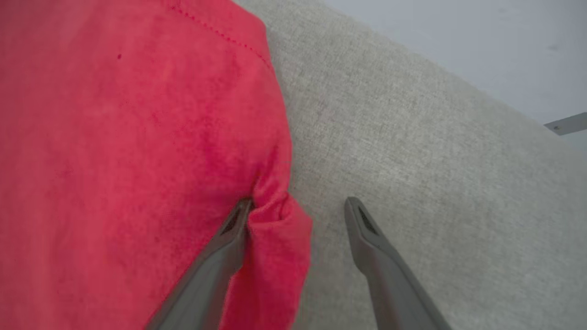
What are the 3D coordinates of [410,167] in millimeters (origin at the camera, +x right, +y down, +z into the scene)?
(71, 2, 135)

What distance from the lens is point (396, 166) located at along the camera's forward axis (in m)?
0.13

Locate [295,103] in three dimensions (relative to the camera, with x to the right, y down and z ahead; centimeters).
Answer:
(0.2, -3.5, 13.1)

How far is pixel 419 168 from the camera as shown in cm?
13.5

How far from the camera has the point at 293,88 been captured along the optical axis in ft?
0.44

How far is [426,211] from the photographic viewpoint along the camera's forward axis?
132 mm

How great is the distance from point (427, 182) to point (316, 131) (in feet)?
0.24

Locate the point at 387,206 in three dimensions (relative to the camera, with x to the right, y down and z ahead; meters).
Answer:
(0.054, 0.024, 0.128)

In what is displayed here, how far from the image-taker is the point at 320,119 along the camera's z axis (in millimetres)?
131

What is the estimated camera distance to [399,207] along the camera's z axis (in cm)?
13.0

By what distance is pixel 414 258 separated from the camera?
0.13m

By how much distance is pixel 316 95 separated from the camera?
133mm

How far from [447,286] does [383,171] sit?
7.6 cm

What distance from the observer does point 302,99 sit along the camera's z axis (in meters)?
0.13
